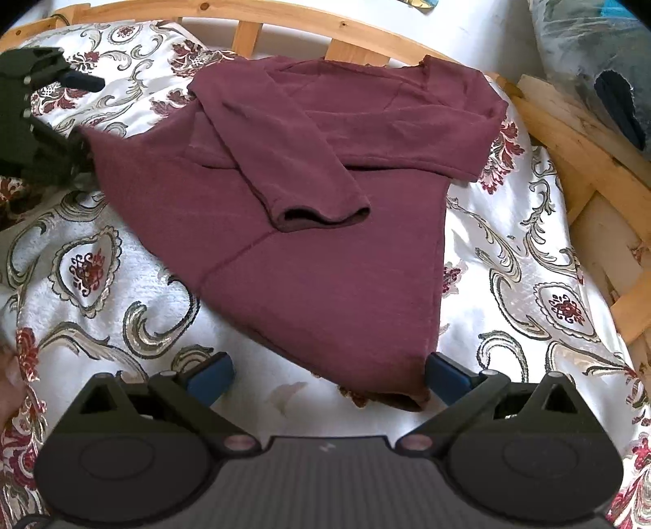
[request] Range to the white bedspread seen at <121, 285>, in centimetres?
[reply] I'd say 16.7 centimetres.
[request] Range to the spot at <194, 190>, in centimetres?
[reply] I'd say 22.6 centimetres.
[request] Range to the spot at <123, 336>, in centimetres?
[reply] I'd say 14.9 centimetres.
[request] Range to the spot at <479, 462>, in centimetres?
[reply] I'd say 4.5 centimetres.
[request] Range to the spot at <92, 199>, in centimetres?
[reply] I'd say 20.0 centimetres.
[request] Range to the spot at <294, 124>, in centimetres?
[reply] I'd say 28.8 centimetres.
